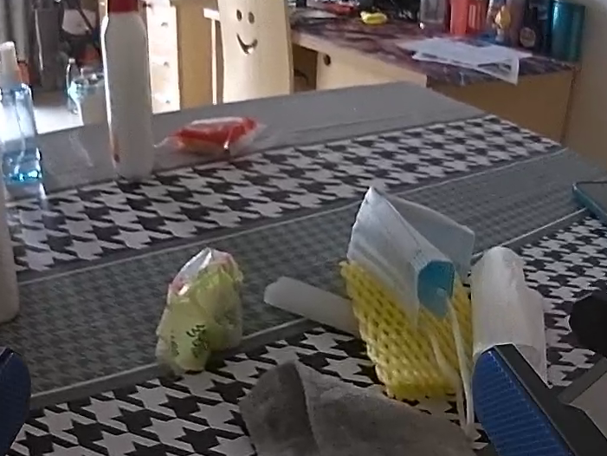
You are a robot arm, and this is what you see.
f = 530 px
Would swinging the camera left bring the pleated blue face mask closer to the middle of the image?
no

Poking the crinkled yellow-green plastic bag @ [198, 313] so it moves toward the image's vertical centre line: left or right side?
left

